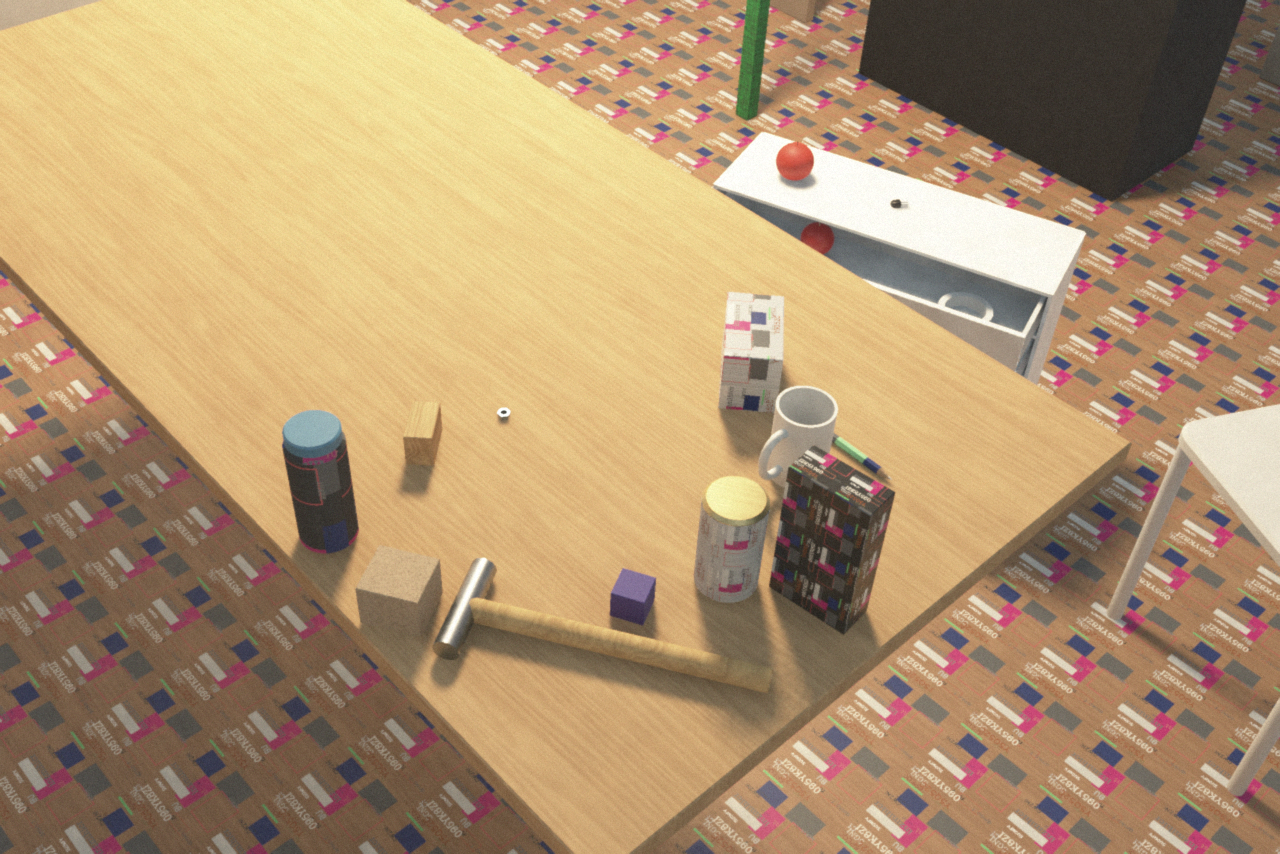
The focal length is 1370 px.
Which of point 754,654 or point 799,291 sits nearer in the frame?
point 754,654

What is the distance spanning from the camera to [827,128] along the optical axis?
373.7cm

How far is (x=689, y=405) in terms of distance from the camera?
1589 millimetres

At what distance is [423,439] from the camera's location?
147.1 centimetres

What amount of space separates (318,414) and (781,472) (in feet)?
1.622

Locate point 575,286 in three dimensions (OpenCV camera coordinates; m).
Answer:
(-0.082, -0.179, 1.745)

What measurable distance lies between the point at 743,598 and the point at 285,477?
0.512m

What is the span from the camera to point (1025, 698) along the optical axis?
7.776 feet

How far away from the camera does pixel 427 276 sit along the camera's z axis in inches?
68.80

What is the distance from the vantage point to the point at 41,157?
191.0 centimetres

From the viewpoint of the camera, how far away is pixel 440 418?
1.521m

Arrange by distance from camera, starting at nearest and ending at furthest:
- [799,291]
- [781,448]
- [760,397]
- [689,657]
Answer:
[689,657] < [781,448] < [760,397] < [799,291]

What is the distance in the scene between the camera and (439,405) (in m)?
1.509

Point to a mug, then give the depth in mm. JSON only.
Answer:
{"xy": [796, 435], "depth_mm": 1441}

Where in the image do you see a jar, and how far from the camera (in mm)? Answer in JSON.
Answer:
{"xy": [320, 481], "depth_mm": 1322}

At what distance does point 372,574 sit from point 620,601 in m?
0.241

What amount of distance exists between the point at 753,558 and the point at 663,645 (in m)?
0.124

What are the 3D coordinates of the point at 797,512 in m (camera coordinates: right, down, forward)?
(0.150, 0.081, 1.299)
